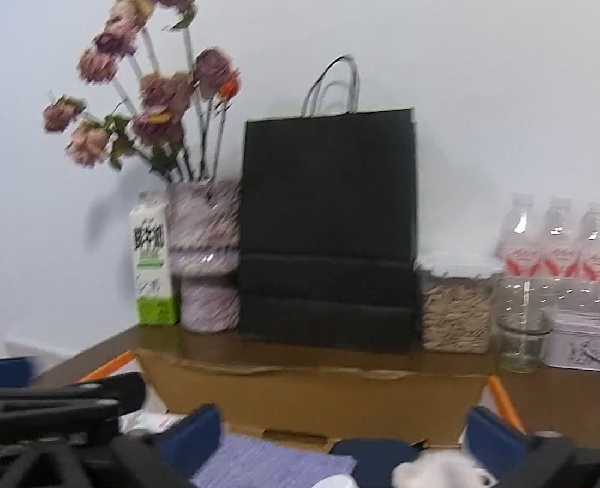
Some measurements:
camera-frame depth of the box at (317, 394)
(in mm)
312mm
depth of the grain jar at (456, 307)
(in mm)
499mm
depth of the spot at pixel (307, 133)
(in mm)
551mm
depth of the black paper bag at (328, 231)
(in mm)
547mm
